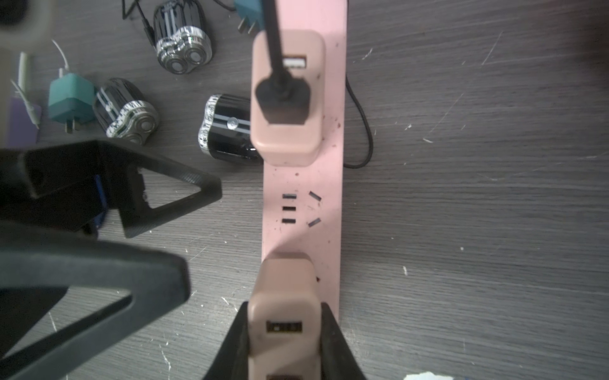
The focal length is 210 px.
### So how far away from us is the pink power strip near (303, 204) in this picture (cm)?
11.0

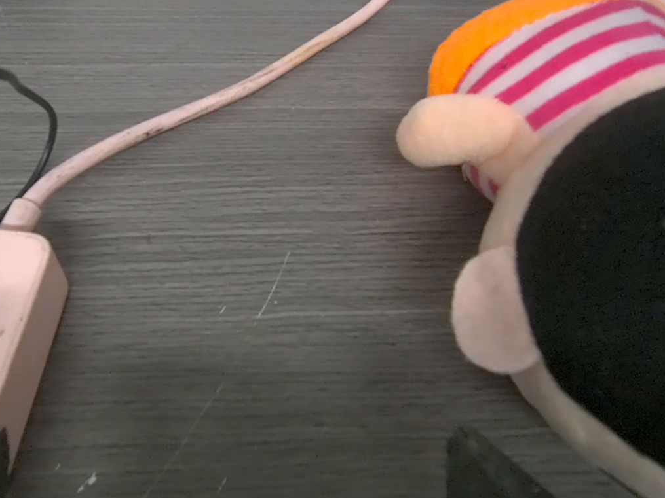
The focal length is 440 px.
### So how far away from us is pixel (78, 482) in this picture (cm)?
12.3

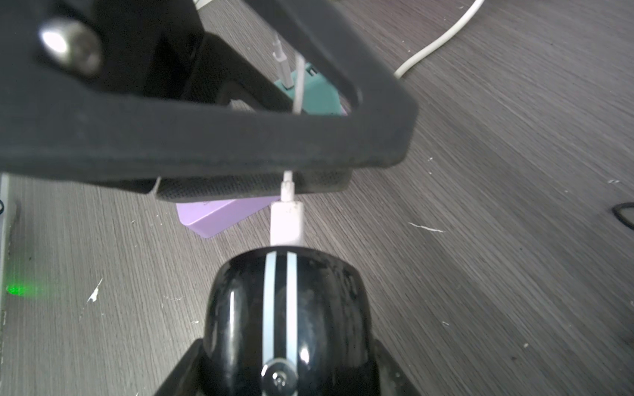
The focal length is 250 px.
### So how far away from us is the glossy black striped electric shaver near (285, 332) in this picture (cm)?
6.3

